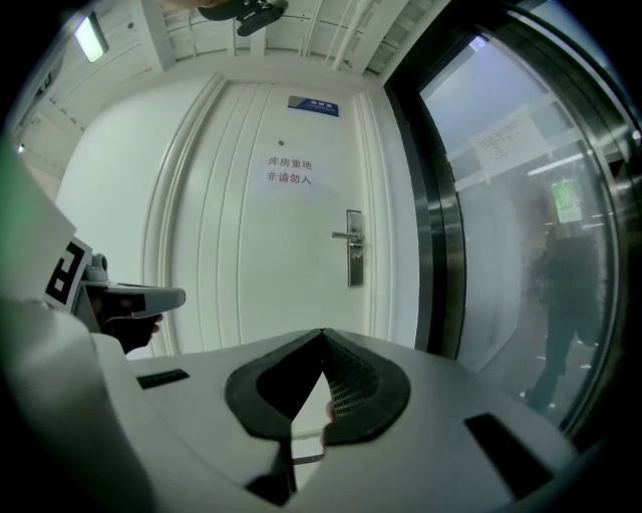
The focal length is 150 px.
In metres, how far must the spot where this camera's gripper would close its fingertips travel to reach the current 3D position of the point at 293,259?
0.478

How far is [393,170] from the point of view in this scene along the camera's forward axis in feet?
2.266

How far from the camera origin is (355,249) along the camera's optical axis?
0.628m

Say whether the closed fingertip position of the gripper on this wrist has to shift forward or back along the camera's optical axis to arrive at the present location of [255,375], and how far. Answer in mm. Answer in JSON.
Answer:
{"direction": "back", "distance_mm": 56}

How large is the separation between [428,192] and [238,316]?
1.041 meters

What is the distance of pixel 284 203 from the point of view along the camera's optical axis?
0.577 metres

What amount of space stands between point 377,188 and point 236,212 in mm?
615

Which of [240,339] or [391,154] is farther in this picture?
[391,154]

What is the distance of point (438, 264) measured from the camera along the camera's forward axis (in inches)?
24.82

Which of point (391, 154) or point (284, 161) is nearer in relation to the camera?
point (284, 161)

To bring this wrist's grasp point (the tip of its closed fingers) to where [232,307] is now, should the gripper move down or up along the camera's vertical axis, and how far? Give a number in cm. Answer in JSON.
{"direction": "down", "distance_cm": 14.3}

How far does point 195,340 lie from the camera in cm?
45.3

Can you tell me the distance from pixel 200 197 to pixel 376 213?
749 millimetres

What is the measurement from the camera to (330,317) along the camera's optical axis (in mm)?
590

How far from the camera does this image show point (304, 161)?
609 millimetres

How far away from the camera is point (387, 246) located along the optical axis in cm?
62.5

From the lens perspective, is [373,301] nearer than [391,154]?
Yes

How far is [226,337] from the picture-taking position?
1.599 ft

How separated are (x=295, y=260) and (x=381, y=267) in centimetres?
36.0

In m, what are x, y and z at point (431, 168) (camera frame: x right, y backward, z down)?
(0.623, -0.681, -0.490)

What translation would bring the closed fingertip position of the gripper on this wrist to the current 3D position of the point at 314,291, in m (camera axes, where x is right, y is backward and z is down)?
(-0.023, -0.476, 0.089)

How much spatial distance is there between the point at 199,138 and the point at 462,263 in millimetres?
1381

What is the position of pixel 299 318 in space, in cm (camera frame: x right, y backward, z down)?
(-8.8, -56.1, 24.7)

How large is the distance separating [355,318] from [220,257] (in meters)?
0.599

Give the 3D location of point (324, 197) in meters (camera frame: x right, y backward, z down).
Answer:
(0.010, -0.620, -0.243)
